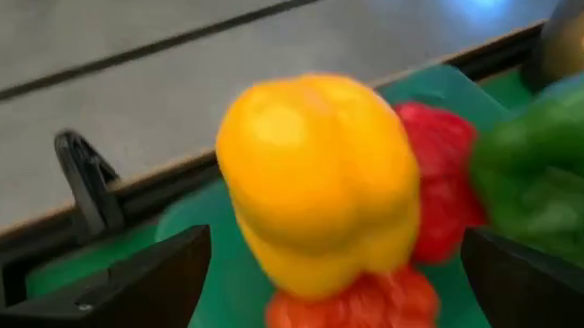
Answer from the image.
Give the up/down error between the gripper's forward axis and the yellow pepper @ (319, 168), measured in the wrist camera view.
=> 1.1 in up
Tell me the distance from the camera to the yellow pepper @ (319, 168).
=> 3.5 in
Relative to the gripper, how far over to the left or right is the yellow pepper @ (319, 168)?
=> 0.3 in left
